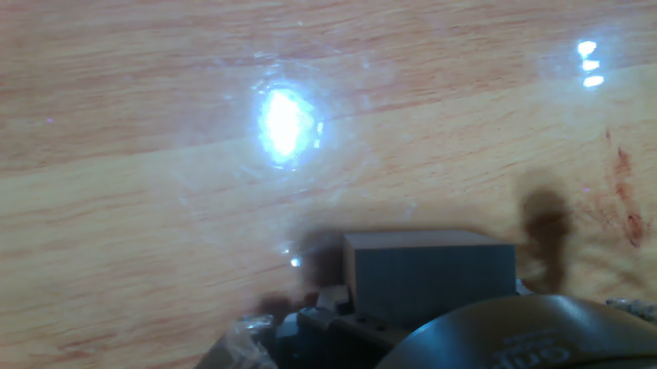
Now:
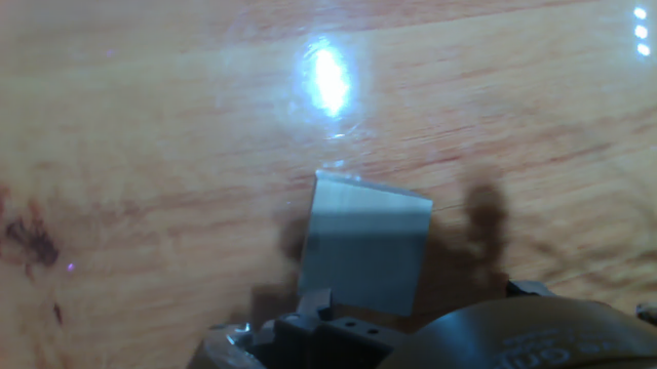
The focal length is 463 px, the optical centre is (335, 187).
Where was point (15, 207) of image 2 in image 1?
out of view
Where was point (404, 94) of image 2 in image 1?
[202, 229]
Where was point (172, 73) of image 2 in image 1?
out of view
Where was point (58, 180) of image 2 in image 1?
out of view
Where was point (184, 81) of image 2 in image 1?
out of view
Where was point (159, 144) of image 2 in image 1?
out of view
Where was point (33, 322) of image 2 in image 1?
out of view
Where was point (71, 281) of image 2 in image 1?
out of view
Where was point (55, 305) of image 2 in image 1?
out of view
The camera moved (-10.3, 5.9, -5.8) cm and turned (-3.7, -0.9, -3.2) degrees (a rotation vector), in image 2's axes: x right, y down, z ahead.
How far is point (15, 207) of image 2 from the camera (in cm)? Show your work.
Match in image 1: out of view, so can't triangulate
Depth by eye ≈ 27.5 cm
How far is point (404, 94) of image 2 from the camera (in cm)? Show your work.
Match in image 1: (202, 229)
Lens distortion: small
With the camera's turn undone = (202, 229) rotated by (3.7, 0.9, 3.2) degrees = (209, 192)
Shift in x = 209 - 404 = -195 px
Pixels from centre = 209 - 335 = -126 px
Depth = (focal length * move right - pixels from centre * move ahead) / shift = (463 * (-10.3) - (-126) * (-5.8)) / (-195) = (-4768.9 - 730.8) / (-195) = -5499.7 / (-195) = 28.2 cm
